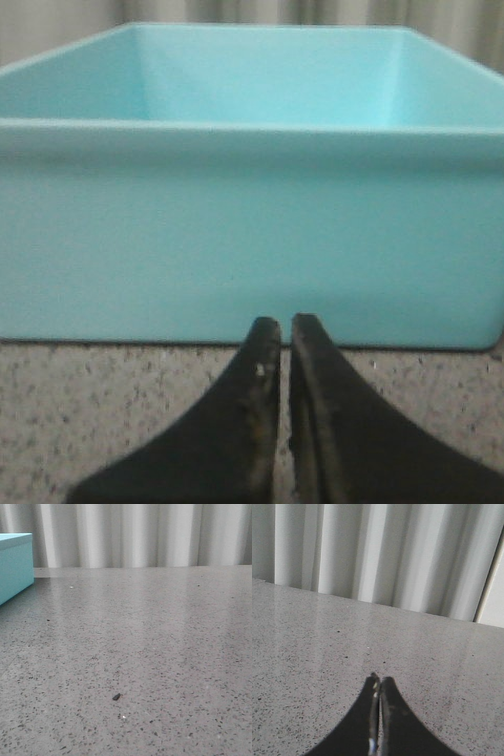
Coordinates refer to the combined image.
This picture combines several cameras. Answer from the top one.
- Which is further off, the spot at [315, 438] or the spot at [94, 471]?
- Looks like the spot at [94, 471].
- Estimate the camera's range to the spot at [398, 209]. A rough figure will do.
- Close to 18cm.
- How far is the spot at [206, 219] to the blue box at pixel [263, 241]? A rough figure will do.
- About 2cm apart.
